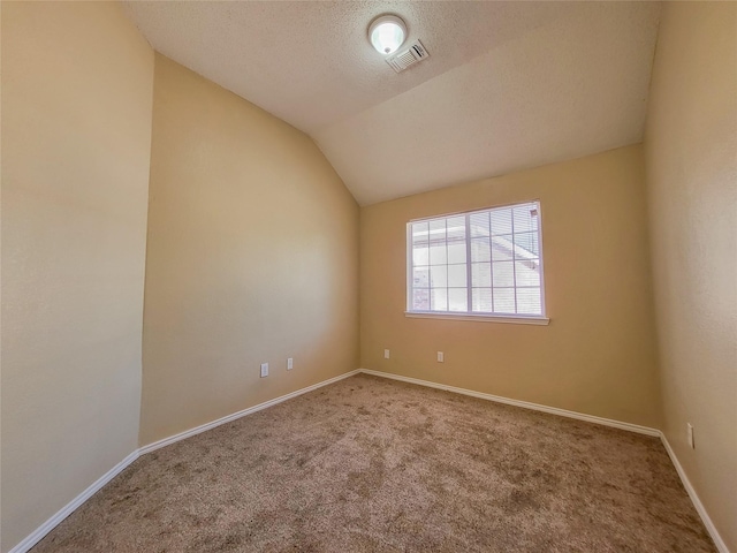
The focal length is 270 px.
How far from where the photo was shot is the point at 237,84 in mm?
2363

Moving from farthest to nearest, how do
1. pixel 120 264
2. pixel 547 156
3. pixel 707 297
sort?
pixel 547 156, pixel 120 264, pixel 707 297

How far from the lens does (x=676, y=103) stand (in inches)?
60.4

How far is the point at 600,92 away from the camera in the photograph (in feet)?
6.86

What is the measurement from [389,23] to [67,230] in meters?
2.19

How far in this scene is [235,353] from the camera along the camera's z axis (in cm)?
244

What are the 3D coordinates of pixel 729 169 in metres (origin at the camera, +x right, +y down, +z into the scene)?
(1.40, -0.41, 1.06)

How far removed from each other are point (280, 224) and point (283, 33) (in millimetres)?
1527

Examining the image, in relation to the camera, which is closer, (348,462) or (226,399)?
(348,462)

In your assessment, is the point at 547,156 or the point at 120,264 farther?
the point at 547,156

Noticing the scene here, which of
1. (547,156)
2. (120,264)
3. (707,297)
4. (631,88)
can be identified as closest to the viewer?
(707,297)

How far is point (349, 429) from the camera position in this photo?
2246 mm

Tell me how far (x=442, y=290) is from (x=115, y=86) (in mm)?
3252

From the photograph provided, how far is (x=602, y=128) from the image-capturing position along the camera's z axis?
229 cm

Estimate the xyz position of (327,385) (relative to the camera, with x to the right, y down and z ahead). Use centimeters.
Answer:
(-49, 130, 328)

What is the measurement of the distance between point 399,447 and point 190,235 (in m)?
2.27

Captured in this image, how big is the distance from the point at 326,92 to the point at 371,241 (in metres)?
1.88

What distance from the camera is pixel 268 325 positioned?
8.92 ft

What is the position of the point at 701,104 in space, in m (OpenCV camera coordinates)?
(1.53, -0.79, 1.26)

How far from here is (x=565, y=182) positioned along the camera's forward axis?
259 centimetres

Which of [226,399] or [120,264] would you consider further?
[226,399]

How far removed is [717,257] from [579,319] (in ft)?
4.71

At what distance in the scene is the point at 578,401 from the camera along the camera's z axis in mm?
2445
